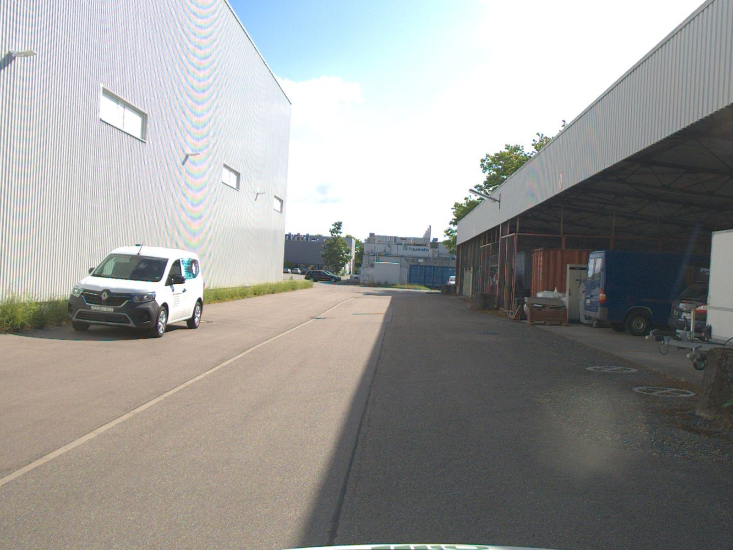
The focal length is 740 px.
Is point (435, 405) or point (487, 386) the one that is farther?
point (487, 386)

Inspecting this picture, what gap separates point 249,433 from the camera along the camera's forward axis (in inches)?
285

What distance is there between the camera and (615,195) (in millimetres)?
30465

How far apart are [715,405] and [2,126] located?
1668 centimetres

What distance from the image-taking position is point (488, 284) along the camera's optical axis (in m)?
40.9

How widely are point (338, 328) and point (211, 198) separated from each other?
1908 centimetres

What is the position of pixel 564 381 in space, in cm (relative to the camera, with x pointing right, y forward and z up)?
(295, 1098, -152)

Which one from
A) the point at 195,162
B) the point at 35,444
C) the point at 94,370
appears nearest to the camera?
the point at 35,444

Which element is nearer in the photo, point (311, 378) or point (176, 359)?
point (311, 378)

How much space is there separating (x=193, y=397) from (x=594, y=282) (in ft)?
49.3

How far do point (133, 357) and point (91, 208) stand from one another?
40.3 ft

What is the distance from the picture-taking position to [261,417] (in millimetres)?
7901

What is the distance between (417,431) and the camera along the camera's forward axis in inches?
287

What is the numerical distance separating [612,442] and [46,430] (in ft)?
17.7

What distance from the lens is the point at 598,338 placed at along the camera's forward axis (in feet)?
61.0

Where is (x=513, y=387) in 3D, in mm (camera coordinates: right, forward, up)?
(2061, 10325, -1501)

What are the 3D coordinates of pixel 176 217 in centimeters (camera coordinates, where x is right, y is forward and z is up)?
(-814, 3196, 236)

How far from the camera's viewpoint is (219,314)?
24.0 meters

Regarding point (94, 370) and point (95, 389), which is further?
point (94, 370)

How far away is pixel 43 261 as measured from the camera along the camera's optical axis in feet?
66.8

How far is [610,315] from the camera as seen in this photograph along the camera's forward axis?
2053 cm

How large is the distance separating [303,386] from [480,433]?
11.4 feet

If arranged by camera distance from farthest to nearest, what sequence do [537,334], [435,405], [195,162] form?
[195,162] > [537,334] > [435,405]
